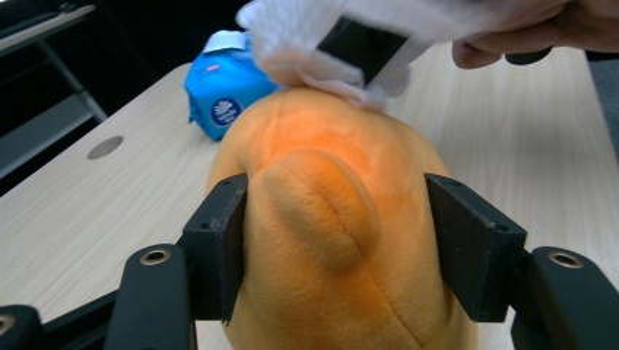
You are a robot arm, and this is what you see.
how far is the plush at column 329, row 219 from the spot at column 307, row 44 in real life
Reply in plain English.
Looks like 55 millimeters.

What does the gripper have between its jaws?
An orange plush toy

distance from camera to the spot at column 307, row 44? Reply in plain English.
The spot at column 307, row 44 sits about 95 millimeters away.

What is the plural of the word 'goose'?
Geese

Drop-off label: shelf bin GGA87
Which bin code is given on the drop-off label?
The label gives bin code GGA87.

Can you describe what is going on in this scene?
Two black gripper jaws are around a rounded orange plush object above a light wood-grain table. A hand reaches in from the upper right with something white and black that touches the top of the plush, and a blue pack sits behind it.

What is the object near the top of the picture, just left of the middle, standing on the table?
It is a blue soft plastic pack with a white part on top.

